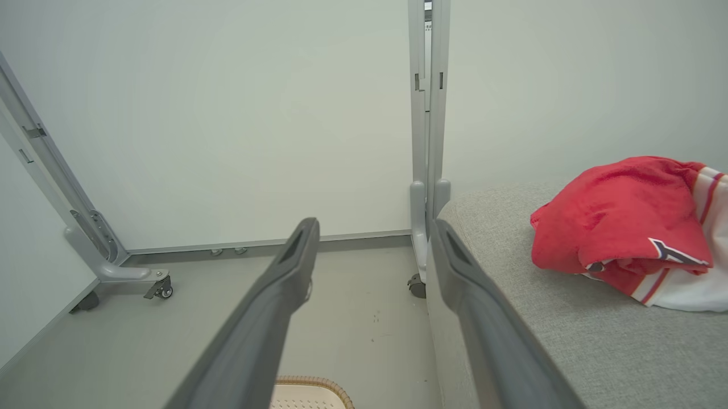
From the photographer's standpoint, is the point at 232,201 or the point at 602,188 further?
the point at 232,201

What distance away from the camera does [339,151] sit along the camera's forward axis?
72.2cm

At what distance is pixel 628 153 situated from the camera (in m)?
0.701

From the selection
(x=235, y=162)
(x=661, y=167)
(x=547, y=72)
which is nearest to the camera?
(x=661, y=167)

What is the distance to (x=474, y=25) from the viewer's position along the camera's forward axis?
1.892 ft

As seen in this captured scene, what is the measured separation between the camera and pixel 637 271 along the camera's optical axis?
0.749 ft

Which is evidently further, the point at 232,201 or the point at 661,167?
the point at 232,201

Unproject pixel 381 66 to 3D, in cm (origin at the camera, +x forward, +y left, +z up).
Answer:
(62.2, -4.1, 30.5)

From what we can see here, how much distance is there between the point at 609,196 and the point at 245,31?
0.687 m

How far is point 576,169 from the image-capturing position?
724mm

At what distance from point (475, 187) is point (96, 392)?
1.030 metres

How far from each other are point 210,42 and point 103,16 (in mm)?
236

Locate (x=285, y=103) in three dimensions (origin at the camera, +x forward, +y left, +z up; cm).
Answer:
(66.4, 18.5, 23.8)

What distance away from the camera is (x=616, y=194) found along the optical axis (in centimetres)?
22.6

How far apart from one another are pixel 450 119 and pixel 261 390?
700 millimetres

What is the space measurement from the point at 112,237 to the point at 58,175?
9.06 inches

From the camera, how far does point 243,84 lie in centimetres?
64.4

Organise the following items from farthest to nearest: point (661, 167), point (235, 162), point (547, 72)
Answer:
point (235, 162) → point (547, 72) → point (661, 167)

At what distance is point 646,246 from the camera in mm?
196

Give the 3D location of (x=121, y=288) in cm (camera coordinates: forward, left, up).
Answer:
(85.7, 76.2, -27.1)

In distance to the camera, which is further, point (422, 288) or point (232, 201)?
point (232, 201)

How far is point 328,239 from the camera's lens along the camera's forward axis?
862 mm

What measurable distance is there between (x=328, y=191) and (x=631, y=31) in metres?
0.782
